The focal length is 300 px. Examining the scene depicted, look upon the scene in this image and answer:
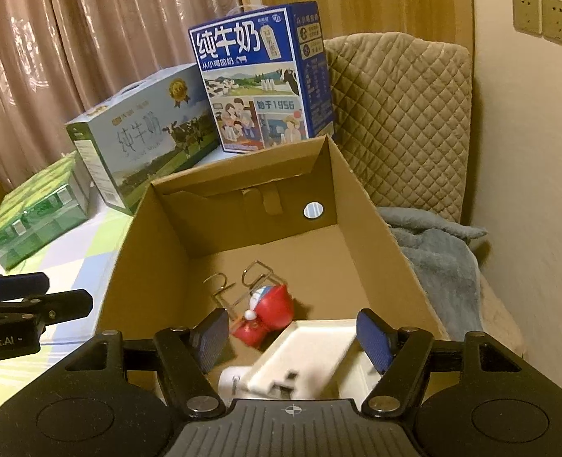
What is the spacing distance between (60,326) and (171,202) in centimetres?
26.7

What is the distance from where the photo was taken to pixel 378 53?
1.733 ft

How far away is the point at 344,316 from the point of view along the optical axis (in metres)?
0.303

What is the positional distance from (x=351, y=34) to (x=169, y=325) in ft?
2.016

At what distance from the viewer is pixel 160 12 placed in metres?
1.062

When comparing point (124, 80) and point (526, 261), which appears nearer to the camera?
point (526, 261)

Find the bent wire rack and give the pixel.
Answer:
(225, 286)

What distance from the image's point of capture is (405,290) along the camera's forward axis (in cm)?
18.3

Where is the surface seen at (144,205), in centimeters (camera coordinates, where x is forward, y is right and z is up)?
(30.8, -14.6, 2.6)

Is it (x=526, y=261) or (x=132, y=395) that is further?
(x=526, y=261)

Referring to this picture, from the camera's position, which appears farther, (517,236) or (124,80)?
(124,80)

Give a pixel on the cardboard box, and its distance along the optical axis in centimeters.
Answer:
(235, 177), 33.9 centimeters

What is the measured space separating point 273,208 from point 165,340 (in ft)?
0.954

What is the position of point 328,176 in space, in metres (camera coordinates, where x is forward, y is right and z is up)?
(0.358, 0.055, 0.061)

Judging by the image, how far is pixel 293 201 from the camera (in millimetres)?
373

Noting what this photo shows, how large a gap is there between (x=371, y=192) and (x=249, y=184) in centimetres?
42.2

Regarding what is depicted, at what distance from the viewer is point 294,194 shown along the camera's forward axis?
1.203 feet

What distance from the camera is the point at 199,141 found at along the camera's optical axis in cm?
62.5

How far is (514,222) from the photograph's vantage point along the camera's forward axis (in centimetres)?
61.3
